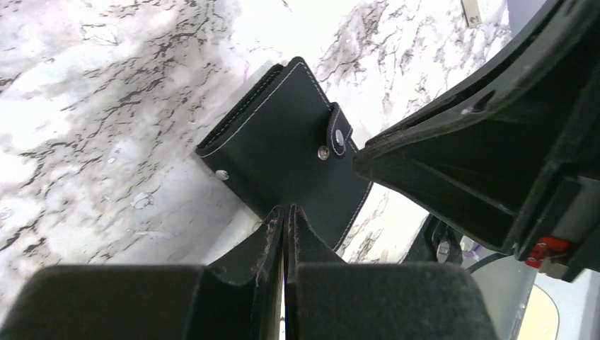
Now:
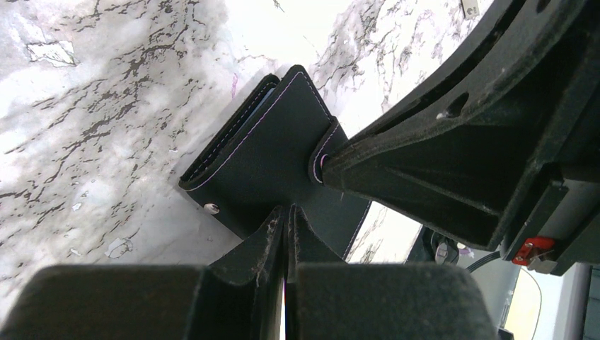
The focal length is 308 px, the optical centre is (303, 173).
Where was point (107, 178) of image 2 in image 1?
[136, 139]
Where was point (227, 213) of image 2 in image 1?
[235, 180]
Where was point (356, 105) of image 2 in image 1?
[358, 99]
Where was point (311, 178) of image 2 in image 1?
[312, 155]
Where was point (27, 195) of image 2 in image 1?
[75, 146]
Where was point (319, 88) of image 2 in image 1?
[322, 80]
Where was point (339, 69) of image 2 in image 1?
[342, 65]
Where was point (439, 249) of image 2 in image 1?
[441, 247]
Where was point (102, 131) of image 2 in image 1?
[135, 100]
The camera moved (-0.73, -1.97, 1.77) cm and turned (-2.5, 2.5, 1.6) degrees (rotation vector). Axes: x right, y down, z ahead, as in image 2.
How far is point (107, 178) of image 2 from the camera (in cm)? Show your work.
Match in image 1: (136, 139)
Lens distortion: small
Without the rotation = (136, 139) rotated by (2.5, -2.5, -1.6) degrees = (116, 129)
Shift in y = 129 − 178 = -49 px
Pixels from centre = 129 − 173 = -44 px
Depth = (focal length × move down − pixels from centre × move ahead) ÷ shift = (308 × (-1.97) − (-44) × 1.77) ÷ (-49) = (-606.76 − (-77.88)) ÷ (-49) = -528.88 ÷ (-49) = 10.8 cm
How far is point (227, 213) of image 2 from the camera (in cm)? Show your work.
Match in image 1: (235, 180)
Lens distortion: small
Without the rotation = (235, 180) rotated by (2.5, -2.5, -1.6) degrees = (221, 169)
Shift in y = 169 − 213 = -44 px
Pixels from centre = 169 − 173 = -4 px
Depth = (focal length × move down − pixels from centre × move ahead) ÷ shift = (308 × (-1.97) − (-4) × 1.77) ÷ (-44) = (-606.76 − (-7.08)) ÷ (-44) = -599.68 ÷ (-44) = 13.6 cm
